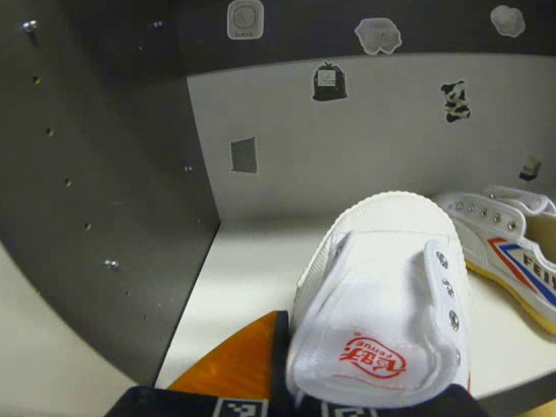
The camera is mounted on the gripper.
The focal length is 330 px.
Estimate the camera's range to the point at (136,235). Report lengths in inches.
roughly 8.0 in
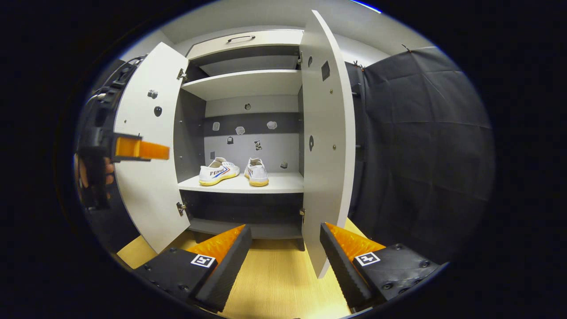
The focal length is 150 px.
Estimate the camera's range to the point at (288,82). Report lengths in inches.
roughly 18.8 in
